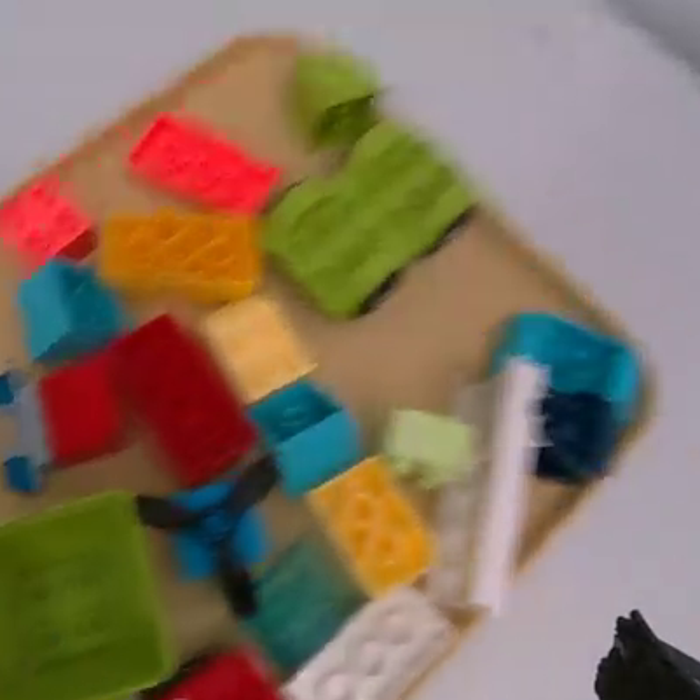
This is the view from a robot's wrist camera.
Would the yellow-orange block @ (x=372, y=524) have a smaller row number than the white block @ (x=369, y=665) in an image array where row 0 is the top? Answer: yes
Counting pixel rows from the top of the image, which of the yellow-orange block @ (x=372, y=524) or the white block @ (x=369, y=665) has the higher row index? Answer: the white block
